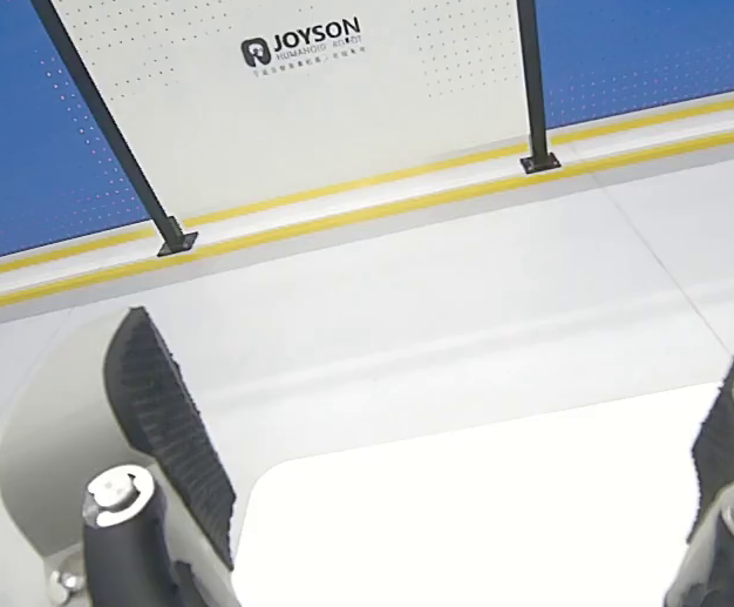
the spot at pixel 277,417 vs the spot at pixel 103,141, which is further away
A: the spot at pixel 277,417
B: the spot at pixel 103,141
B
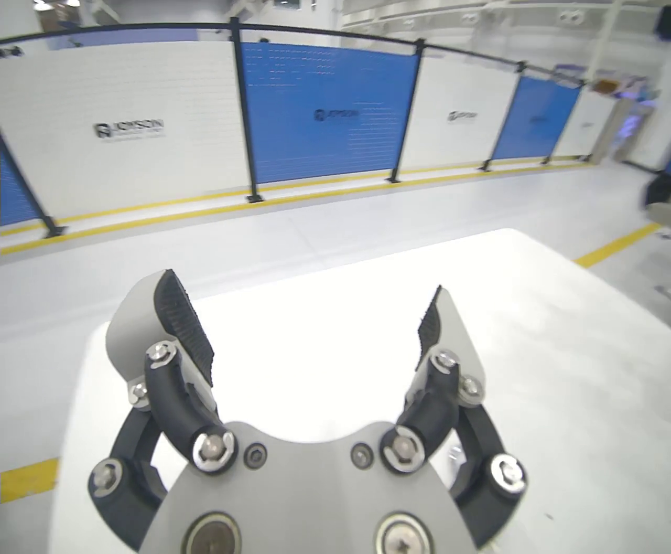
the spot at pixel 298,368 vs the spot at pixel 96,56, which is further away
A: the spot at pixel 96,56
B: the spot at pixel 298,368
A
